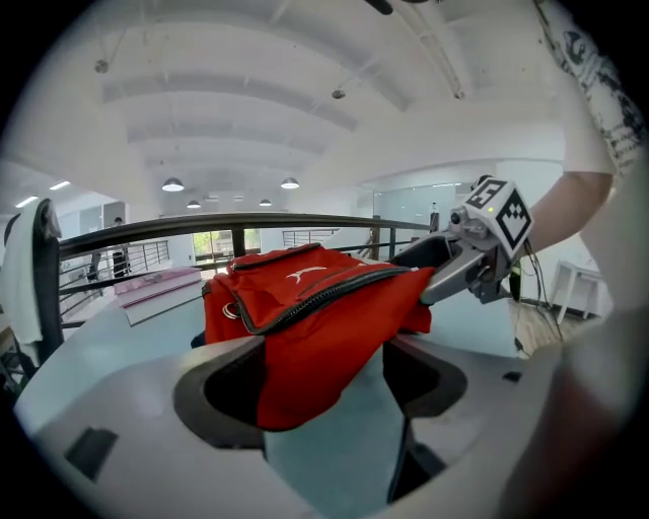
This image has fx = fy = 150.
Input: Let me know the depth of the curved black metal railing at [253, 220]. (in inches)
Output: approximately 27.3 inches
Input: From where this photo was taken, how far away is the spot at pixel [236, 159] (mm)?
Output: approximately 4128 millimetres
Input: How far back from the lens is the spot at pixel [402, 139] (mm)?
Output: approximately 2595 millimetres
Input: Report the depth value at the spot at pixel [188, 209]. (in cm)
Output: approximately 508.6 centimetres
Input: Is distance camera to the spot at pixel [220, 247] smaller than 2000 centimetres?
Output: yep
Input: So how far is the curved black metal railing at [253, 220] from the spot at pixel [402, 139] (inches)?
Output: approximately 143.1 inches
